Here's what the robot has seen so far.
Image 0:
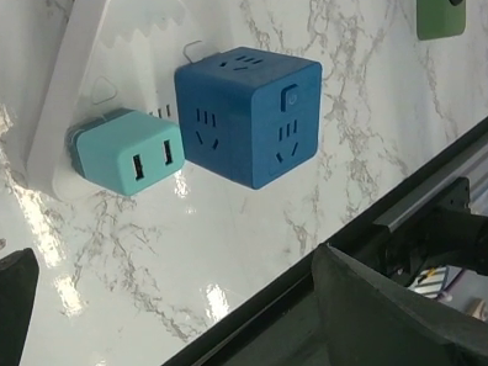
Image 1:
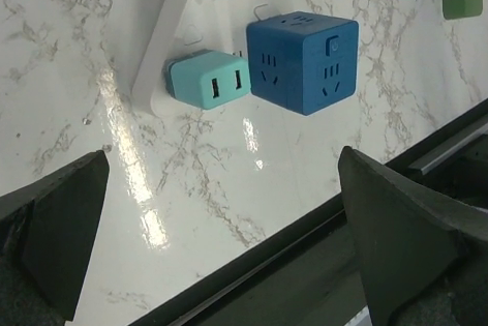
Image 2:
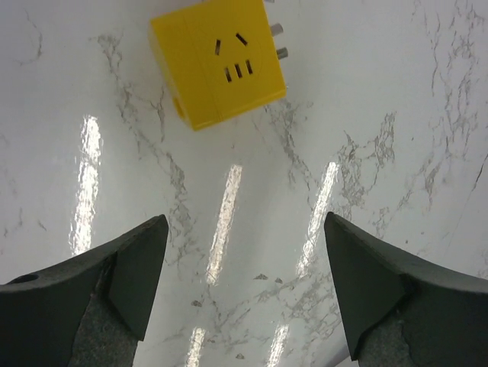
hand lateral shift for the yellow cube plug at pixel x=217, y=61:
left 0.6 inches
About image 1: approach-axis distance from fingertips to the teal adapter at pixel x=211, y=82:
3.5 inches
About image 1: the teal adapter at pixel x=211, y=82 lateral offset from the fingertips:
left 0.3 inches
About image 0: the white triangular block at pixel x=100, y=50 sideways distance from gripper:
left 1.5 inches
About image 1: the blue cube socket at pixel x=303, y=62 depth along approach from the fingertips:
4.6 inches
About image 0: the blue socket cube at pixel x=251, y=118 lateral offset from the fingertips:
right 1.5 inches
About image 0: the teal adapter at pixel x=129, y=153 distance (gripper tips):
3.2 inches
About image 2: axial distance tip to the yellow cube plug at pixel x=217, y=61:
2.6 inches
